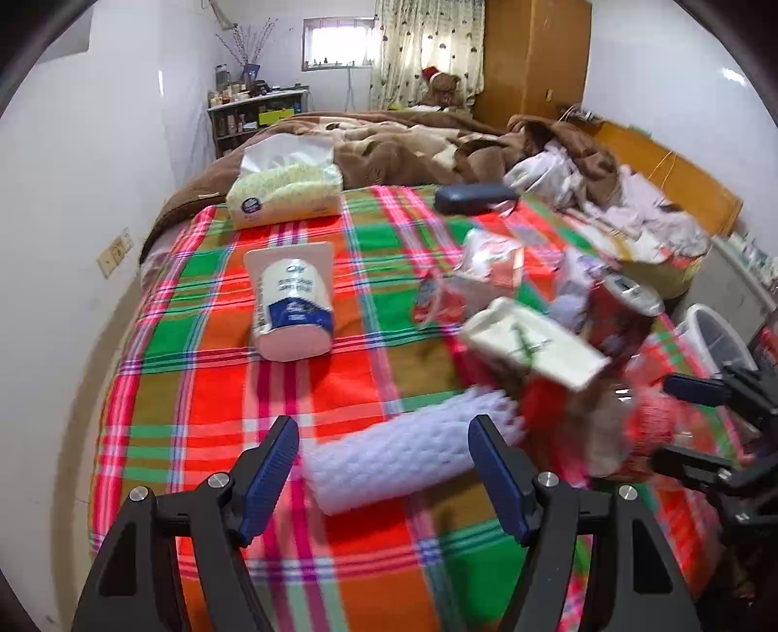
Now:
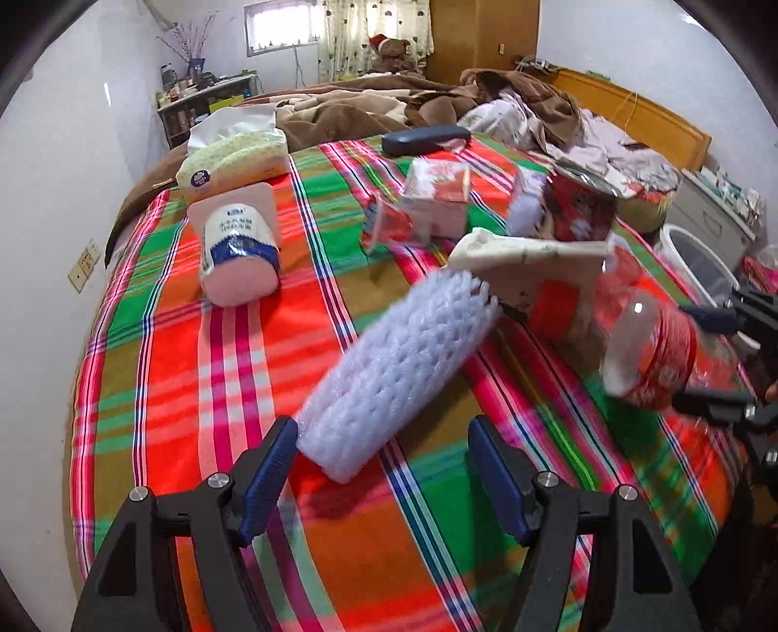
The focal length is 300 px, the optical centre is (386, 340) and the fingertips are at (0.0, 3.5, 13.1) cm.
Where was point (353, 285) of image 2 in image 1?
[401, 359]
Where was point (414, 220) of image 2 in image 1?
[466, 303]
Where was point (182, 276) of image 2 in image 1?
[227, 312]
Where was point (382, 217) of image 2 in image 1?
[439, 298]
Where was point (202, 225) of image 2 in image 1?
[258, 274]
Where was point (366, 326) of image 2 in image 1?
[411, 407]
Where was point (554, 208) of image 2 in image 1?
[595, 314]
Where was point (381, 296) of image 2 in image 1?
[426, 378]
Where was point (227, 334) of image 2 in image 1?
[275, 391]
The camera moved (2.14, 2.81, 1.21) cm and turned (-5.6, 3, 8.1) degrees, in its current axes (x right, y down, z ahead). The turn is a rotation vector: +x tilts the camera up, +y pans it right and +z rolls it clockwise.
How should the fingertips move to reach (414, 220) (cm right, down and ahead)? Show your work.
Match in image 1: (466, 303)
Lens distortion: too large to triangulate
Depth by eye ≈ 20.9 cm
Right of the camera ≈ 2.1 cm
Down from the camera ≈ -8.9 cm
Offset = (right, down, depth) - fingertips = (2.1, -8.9, 20.9) - (0.0, 3.5, 13.1) = (2.1, -12.4, 7.8) cm
Would the fingertips close on that exact spot? no
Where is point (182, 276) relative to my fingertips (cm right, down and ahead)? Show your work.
Match in image 1: (227, 312)
Lens distortion: too large to triangulate
Depth by eye ≈ 19.6 cm
Right of the camera ≈ -16.3 cm
Down from the camera ≈ -5.2 cm
Offset = (right, down, depth) - fingertips = (-16.3, -5.2, 19.6) - (0.0, 3.5, 13.1) = (-16.3, -8.7, 6.5) cm
Would the fingertips close on that exact spot? no
